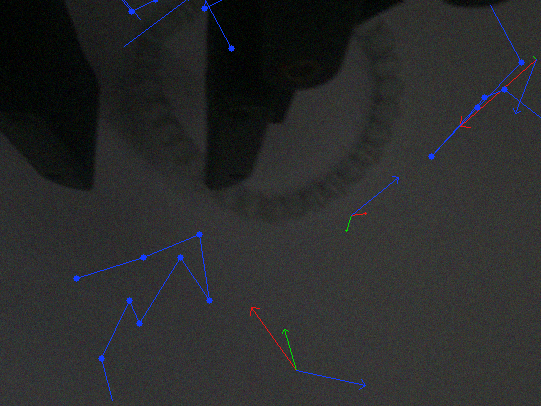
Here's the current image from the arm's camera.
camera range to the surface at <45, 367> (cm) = 12.5
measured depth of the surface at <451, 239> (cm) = 13.7
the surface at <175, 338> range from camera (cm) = 13.0
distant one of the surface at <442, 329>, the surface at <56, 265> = surface at <442, 329>
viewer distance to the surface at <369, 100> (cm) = 12.7
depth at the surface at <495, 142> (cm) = 13.4
